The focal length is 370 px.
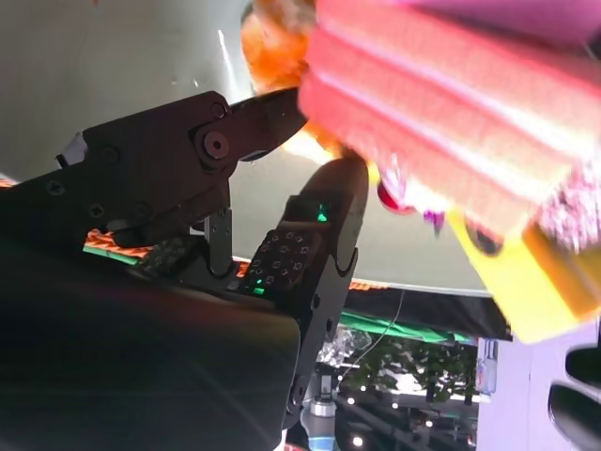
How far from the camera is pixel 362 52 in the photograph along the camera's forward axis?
8.3cm

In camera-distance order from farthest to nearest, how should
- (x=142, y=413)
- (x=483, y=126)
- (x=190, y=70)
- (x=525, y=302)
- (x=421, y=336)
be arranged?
(x=421, y=336) > (x=190, y=70) > (x=525, y=302) > (x=483, y=126) > (x=142, y=413)

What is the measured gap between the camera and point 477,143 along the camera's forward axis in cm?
7.2

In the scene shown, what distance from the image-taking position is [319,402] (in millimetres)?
1022

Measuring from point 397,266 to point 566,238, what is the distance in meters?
0.101

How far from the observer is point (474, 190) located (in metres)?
0.076

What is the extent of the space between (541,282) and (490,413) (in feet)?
8.726

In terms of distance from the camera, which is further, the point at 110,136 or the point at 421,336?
the point at 421,336

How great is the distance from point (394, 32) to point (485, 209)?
4.2 centimetres

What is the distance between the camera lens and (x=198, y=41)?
0.148 metres

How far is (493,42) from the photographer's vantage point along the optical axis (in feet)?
0.215

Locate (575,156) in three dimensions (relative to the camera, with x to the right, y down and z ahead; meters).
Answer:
(0.047, -0.012, 0.062)

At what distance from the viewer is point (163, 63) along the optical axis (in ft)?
0.490

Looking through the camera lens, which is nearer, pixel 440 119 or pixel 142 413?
pixel 142 413

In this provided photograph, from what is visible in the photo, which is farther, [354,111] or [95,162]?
[354,111]

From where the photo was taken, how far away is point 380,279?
0.188 m

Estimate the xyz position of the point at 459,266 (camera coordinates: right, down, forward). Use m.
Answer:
(0.073, 0.020, 0.173)

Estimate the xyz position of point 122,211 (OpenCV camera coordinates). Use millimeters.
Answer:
(-34, -2, 68)

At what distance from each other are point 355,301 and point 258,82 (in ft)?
2.487

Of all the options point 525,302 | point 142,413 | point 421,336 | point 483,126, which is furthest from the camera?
point 421,336

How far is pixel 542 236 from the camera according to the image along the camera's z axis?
9.4cm

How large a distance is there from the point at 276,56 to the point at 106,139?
0.099m

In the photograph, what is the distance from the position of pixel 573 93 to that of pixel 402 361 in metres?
4.228
